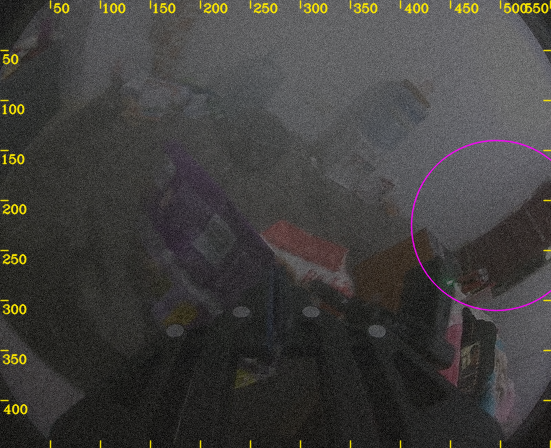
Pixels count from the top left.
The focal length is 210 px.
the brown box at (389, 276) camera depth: 32.3 inches
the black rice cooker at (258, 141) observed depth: 31.5 inches
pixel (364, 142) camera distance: 41.2 inches
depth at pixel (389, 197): 61.7 inches
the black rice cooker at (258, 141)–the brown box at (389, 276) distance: 31.4 inches
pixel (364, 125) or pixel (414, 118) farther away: pixel (364, 125)
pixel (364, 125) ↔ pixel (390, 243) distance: 32.4 inches
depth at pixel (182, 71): 39.5 inches
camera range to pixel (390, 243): 53.3 inches
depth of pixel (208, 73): 40.4 inches
